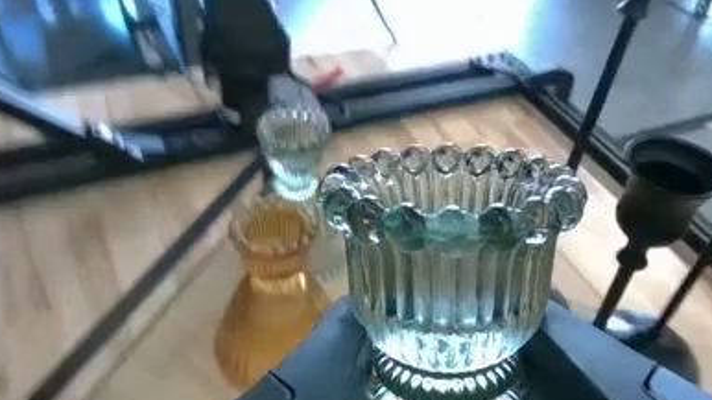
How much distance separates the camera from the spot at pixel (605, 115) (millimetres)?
2336 millimetres.
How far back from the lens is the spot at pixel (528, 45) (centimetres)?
271.5 centimetres.
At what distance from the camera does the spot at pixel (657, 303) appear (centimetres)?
54.8 centimetres.
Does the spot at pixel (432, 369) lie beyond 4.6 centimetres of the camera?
Yes.
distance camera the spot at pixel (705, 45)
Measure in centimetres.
283.6 centimetres.
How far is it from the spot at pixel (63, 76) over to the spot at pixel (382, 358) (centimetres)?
217.7 centimetres.
